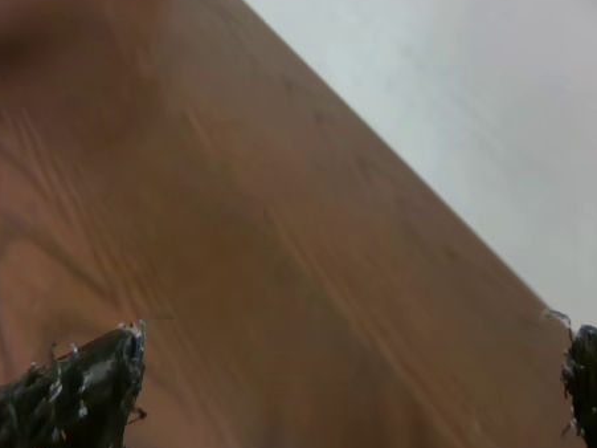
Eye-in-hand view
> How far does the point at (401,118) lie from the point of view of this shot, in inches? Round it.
~28 inches.
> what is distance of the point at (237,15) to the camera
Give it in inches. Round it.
~33 inches.
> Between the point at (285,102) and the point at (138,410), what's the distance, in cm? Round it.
~50 centimetres.
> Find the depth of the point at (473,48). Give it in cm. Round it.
~61 centimetres.
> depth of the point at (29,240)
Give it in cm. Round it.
~36 centimetres.
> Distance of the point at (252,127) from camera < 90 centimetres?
Yes.
